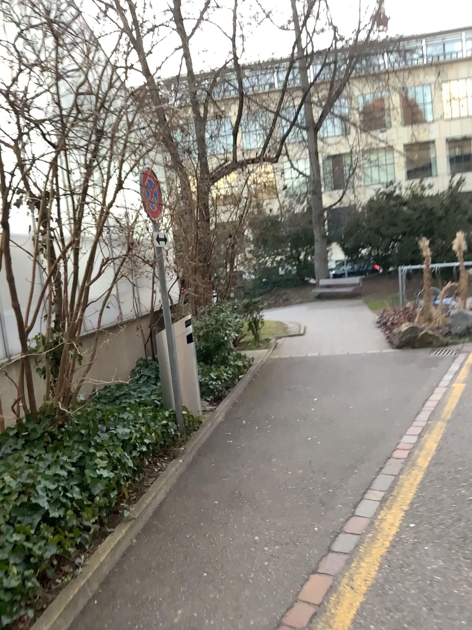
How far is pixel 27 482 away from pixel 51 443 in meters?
0.52

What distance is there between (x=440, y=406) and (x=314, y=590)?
114 inches

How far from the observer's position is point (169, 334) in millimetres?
4723

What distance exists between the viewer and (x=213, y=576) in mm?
2584

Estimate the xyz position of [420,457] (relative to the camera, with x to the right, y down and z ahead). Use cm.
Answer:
(135, 109, 379)

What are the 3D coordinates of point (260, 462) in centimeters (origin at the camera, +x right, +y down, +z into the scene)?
(20, 118, 398)

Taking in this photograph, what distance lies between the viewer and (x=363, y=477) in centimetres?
356

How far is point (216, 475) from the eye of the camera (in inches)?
150

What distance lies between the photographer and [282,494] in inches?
134

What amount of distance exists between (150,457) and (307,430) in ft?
4.77

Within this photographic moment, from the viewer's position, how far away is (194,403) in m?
4.72

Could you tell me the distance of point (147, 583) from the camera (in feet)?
8.43

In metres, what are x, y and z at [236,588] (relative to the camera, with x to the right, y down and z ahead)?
(0.01, 1.33, 2.47)

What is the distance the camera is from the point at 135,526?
3.02m

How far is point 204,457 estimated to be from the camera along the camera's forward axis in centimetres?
418

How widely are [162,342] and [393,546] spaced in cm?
265

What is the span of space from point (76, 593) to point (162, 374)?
2.33 meters
